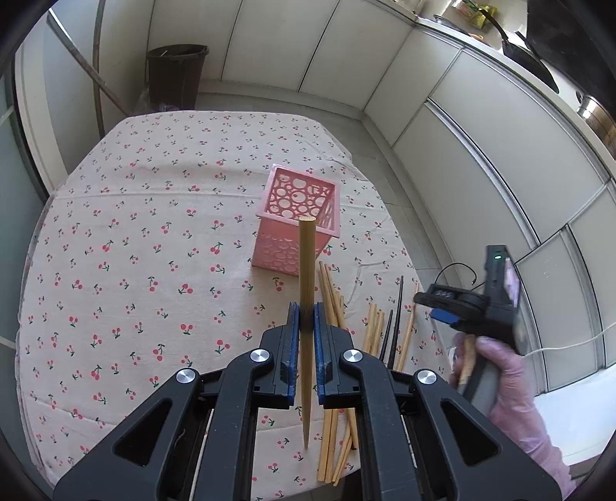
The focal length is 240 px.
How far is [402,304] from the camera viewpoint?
0.34 meters

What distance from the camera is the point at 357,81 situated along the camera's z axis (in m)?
1.01

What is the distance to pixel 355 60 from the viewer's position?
89.9 centimetres

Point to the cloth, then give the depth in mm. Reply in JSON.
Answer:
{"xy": [154, 231], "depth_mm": 258}

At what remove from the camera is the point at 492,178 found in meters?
0.56

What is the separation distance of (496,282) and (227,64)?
1242 millimetres

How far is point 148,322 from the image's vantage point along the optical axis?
205 millimetres

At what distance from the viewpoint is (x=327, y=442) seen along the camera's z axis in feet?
0.65

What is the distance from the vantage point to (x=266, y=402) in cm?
6.6

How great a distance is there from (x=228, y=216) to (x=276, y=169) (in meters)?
0.11

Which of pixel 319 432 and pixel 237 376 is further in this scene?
pixel 319 432

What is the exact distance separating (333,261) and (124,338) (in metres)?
0.28

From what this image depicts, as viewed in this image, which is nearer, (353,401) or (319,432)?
(353,401)

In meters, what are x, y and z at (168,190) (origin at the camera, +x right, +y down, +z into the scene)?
(-0.202, -0.089, 0.296)

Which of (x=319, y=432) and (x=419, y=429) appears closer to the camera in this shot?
(x=419, y=429)

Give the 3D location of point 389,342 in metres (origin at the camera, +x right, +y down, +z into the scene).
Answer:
(0.111, 0.123, 0.295)

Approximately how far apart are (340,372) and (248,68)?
124.3cm

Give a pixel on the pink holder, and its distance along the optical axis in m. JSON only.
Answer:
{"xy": [279, 242], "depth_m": 0.240}

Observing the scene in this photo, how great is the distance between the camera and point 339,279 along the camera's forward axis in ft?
1.05
